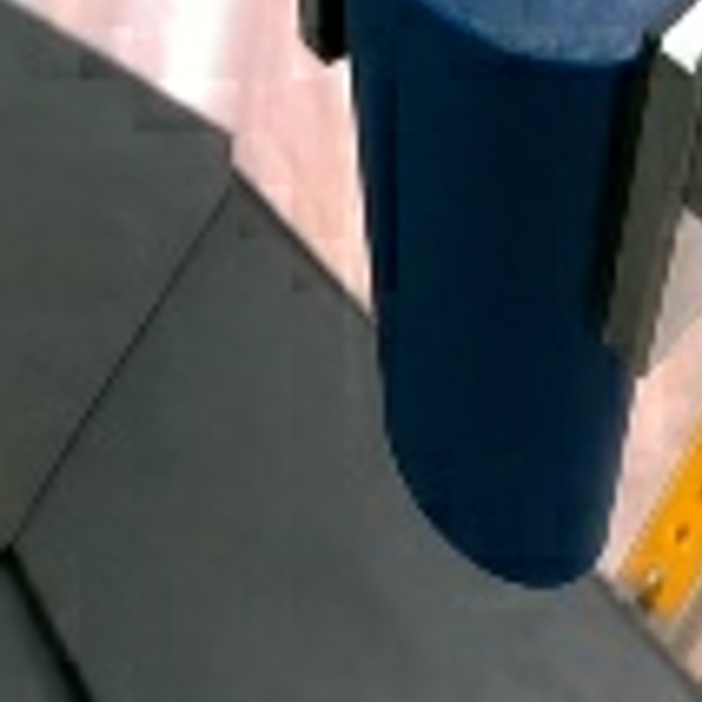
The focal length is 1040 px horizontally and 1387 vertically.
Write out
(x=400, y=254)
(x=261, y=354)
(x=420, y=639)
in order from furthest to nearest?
(x=261, y=354), (x=420, y=639), (x=400, y=254)

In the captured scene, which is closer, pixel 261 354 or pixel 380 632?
pixel 380 632

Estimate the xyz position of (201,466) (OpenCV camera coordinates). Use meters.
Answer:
(-0.072, 0.042, 0.514)

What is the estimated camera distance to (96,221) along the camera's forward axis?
55.0 cm

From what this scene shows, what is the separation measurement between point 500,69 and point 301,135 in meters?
0.617

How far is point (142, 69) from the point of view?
836 mm

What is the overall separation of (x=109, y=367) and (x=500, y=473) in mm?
425

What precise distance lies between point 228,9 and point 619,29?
2.331ft

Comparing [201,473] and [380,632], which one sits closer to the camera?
[380,632]

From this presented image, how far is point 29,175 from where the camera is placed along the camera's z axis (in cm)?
52.1

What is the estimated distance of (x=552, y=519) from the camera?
0.157 metres

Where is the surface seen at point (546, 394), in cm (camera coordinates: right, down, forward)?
(2.6, 0.4, 13.8)

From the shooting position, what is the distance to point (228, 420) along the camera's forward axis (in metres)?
0.529

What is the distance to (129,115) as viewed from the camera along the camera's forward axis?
0.577 metres

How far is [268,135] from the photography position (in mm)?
740

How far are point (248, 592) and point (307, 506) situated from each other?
0.144 feet

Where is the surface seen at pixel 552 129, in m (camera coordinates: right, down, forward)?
(0.022, -0.018, 0.112)

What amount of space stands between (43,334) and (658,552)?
0.315 m

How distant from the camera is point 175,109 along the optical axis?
1.990ft

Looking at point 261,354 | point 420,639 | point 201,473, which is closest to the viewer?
point 420,639

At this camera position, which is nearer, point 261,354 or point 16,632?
point 16,632

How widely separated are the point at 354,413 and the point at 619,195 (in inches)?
16.15

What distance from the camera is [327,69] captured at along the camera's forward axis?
711mm
